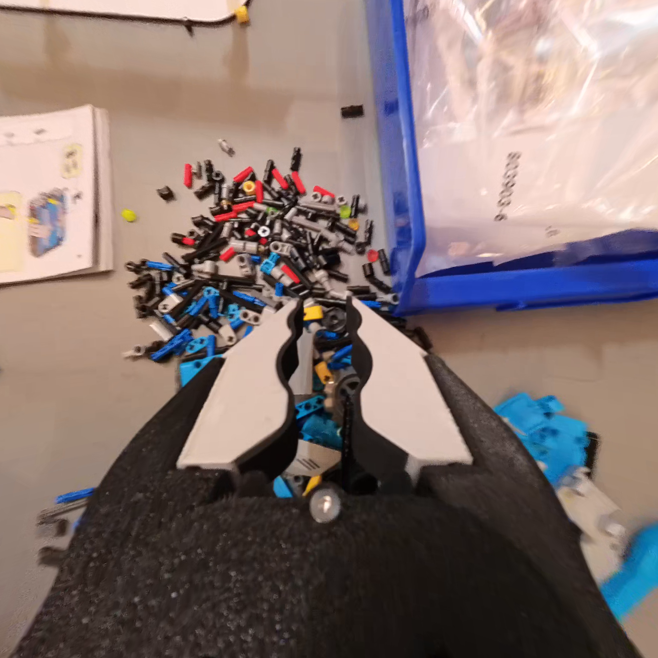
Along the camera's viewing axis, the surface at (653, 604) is 17cm out.
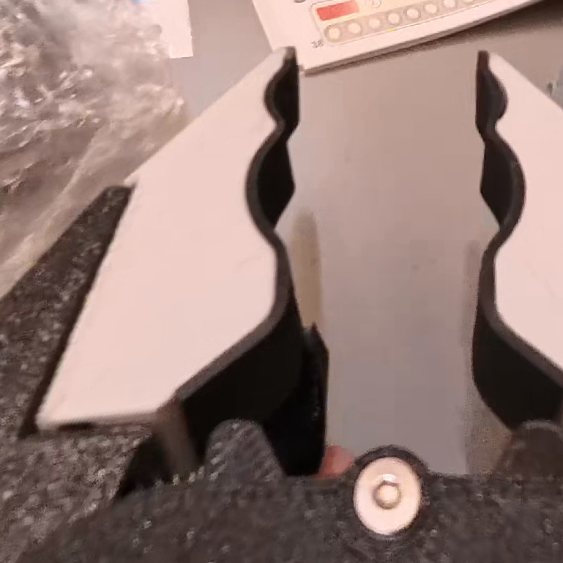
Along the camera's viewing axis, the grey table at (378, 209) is 19cm out.
